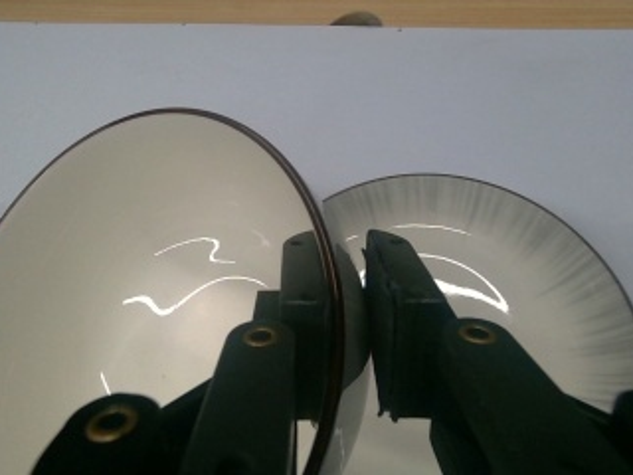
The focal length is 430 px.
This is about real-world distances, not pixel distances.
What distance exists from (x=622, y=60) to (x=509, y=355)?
28.6 cm

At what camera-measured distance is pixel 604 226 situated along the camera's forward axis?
0.230 metres

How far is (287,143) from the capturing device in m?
0.301

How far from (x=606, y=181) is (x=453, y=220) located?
0.295ft

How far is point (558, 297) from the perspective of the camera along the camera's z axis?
0.660 feet

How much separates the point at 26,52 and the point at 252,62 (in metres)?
0.273

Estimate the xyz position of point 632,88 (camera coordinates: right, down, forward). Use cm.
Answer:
(18.6, -8.8, 25.6)

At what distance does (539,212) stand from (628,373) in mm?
78

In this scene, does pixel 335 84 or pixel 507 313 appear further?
pixel 335 84

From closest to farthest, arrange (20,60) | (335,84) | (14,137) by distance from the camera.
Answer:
1. (335,84)
2. (14,137)
3. (20,60)

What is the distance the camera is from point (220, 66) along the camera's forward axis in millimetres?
352

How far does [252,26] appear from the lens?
0.363 m

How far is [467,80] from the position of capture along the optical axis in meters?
0.286

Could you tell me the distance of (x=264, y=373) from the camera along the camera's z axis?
2.38 inches

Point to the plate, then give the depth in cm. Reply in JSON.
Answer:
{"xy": [521, 268], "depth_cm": 21.2}

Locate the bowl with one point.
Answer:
(133, 297)

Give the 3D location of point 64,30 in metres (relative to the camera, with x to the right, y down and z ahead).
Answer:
(-0.263, -0.215, 0.438)

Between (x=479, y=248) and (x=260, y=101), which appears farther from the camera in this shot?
(x=260, y=101)

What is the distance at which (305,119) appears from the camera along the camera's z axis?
0.306 m
